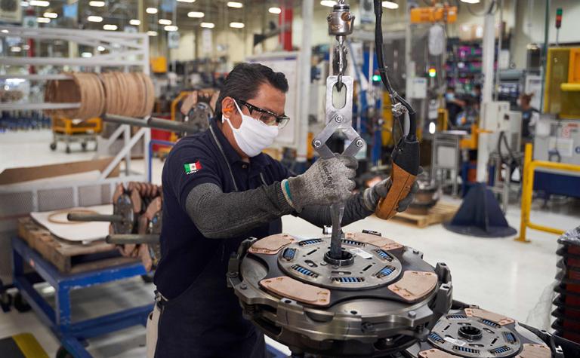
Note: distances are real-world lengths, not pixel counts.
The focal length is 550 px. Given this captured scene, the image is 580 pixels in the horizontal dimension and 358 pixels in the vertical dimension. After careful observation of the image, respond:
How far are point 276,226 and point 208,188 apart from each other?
2.01 feet

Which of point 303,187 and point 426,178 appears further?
point 426,178

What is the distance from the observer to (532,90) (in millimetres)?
10047

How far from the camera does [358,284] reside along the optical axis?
1425 mm

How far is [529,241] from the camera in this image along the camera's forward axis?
626 centimetres

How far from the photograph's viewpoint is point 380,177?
27.0ft

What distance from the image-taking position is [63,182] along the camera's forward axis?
16.1 feet

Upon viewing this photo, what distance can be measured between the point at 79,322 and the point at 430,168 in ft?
22.5

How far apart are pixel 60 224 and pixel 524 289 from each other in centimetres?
397

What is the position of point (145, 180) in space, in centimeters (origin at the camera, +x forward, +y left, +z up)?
(539, 142, -1)

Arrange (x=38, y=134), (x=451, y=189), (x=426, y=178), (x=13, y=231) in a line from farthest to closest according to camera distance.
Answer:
1. (x=38, y=134)
2. (x=451, y=189)
3. (x=426, y=178)
4. (x=13, y=231)

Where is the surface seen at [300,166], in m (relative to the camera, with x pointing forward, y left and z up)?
(8.38, -0.17, 0.18)

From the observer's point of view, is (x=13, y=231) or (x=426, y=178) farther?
(x=426, y=178)

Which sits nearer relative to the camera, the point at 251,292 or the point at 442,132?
the point at 251,292

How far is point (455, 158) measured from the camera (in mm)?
8227

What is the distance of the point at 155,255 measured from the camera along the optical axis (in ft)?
10.4

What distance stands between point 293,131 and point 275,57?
1174 mm

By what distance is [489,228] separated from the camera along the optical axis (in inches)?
262

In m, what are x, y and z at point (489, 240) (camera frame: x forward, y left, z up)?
(6.36, -2.31, -0.71)

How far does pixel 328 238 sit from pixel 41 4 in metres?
18.9

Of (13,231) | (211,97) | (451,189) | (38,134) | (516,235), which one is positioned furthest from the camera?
(38,134)

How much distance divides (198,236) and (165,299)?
1.13ft

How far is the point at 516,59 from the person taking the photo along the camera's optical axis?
15.1m
